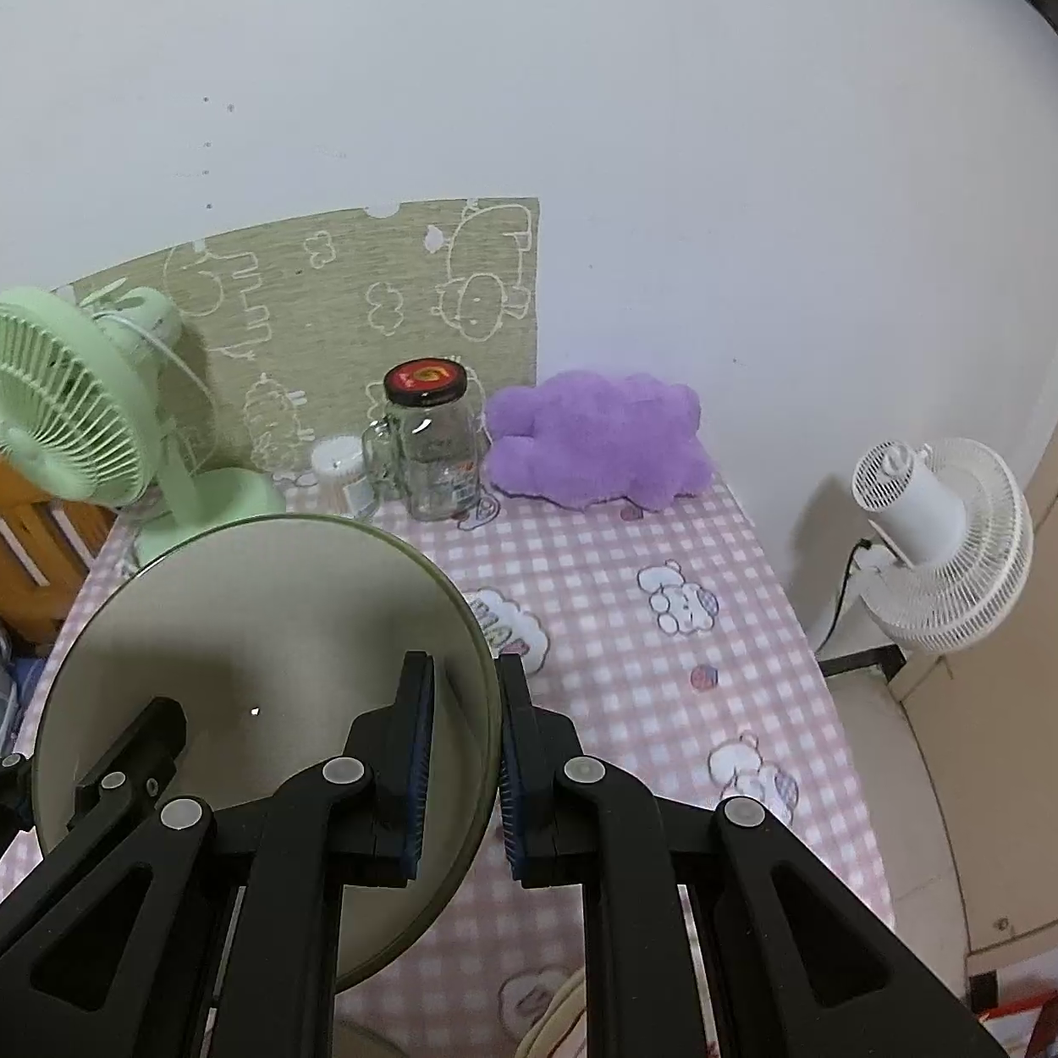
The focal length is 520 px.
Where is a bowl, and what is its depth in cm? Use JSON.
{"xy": [276, 628], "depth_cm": 15.2}
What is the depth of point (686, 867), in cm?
6.4
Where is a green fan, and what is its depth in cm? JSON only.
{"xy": [64, 383], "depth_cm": 25.8}
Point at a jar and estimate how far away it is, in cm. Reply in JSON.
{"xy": [421, 444], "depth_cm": 44.1}
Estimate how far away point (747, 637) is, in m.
0.378
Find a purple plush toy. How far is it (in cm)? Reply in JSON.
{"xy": [577, 441], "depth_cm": 46.9}
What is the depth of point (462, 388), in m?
0.424
